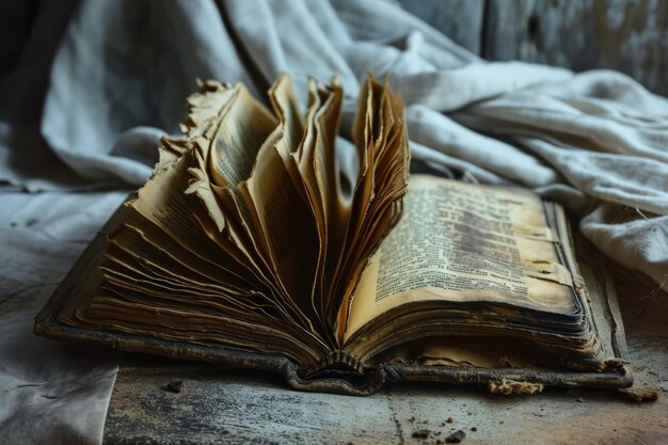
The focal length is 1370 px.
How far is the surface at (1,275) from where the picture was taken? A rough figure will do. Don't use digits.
eighty-nine centimetres
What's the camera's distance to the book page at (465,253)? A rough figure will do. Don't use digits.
eighty-two centimetres
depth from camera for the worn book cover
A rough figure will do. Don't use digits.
seventy-six centimetres
